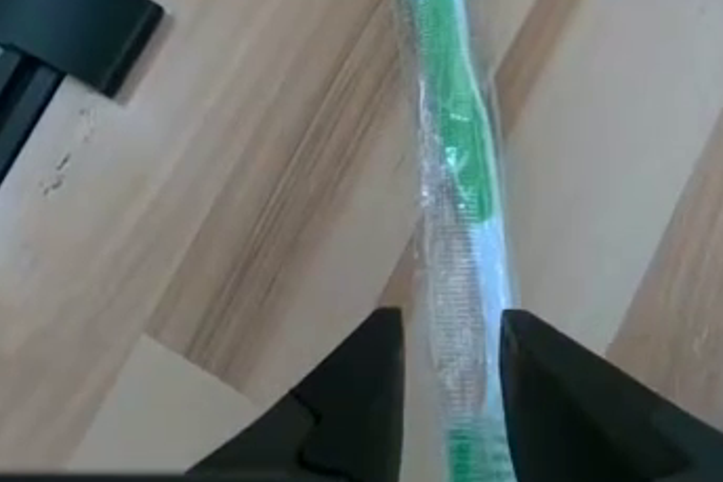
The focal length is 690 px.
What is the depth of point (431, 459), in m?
0.13
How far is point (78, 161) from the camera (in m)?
0.16
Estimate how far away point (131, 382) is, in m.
0.15
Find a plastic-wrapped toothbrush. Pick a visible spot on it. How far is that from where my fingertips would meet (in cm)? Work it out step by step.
Where the fingertips would meet: at (453, 334), depth ≈ 10.9 cm
Plastic-wrapped toothbrush: at (463, 293), depth ≈ 13.3 cm
Ahead = object depth - fingertip depth = 13.3 - 10.9 = 2.4 cm
Right of the fingertips ≈ 0.4 cm
Down from the fingertips ≈ -0.4 cm
Total distance = √(ahead² + right² + down²) = √(2.4² + 0.4² + (-0.4)²) = 2.5 cm
